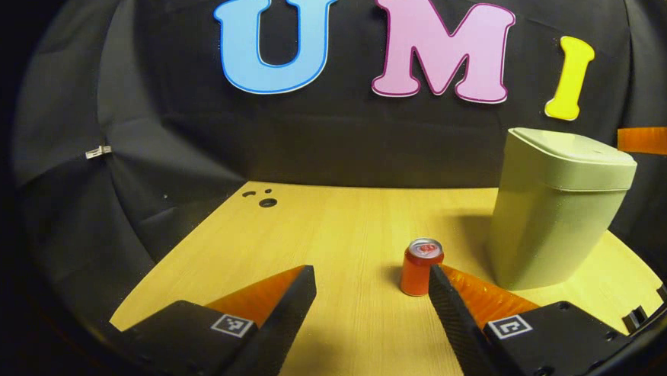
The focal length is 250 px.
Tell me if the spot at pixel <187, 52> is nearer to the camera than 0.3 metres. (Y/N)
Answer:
N
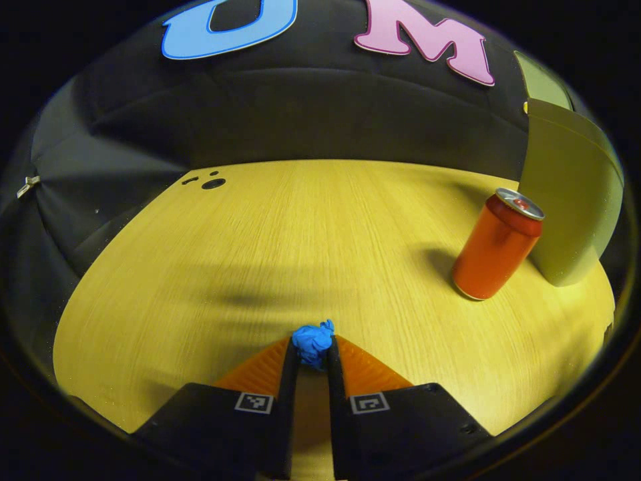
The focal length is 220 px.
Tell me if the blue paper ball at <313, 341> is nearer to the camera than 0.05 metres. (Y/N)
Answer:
N
